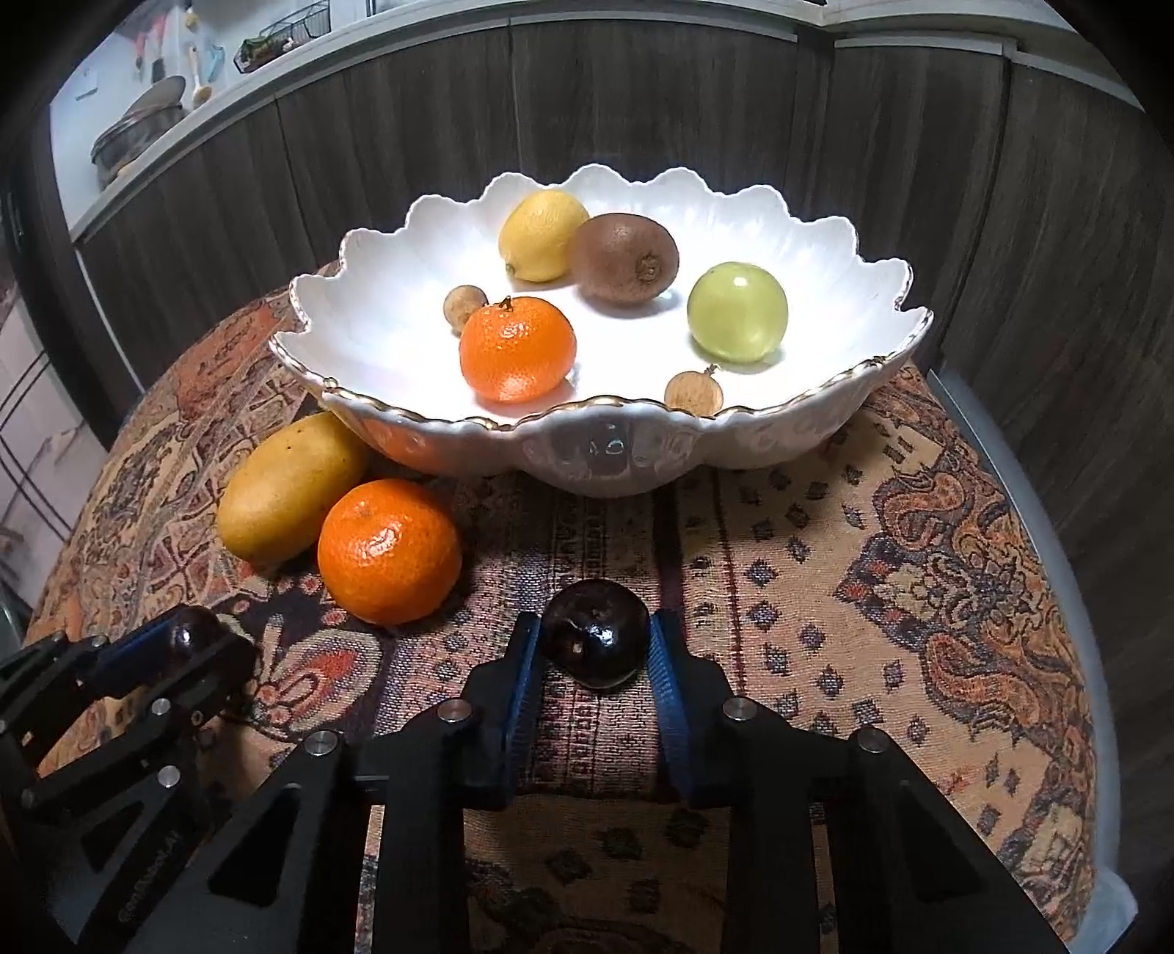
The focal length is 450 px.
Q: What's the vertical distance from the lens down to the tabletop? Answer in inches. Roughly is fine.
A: 5 inches.
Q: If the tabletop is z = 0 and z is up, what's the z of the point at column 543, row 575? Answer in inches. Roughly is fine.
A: 0 inches.
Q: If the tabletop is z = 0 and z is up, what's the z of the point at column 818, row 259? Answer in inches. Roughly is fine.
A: 2 inches.
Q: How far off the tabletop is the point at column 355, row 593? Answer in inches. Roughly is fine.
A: 1 inch.
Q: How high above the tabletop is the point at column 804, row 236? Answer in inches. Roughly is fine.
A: 2 inches.
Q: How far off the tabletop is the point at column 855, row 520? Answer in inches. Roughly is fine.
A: 0 inches.
